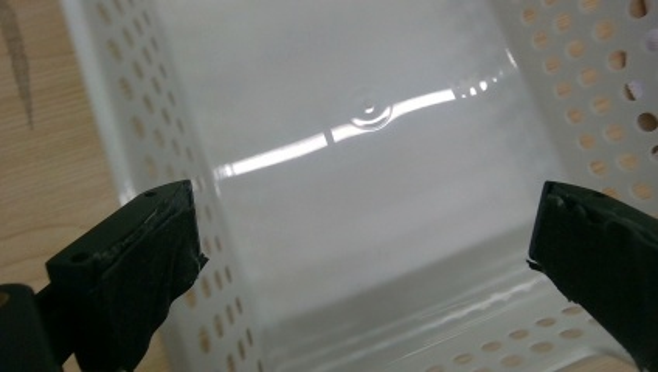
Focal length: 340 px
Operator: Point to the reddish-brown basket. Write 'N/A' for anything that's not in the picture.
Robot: N/A
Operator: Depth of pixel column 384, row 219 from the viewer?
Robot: 0.185 meters
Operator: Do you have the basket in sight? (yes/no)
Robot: yes
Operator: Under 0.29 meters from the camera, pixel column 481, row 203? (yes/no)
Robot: yes
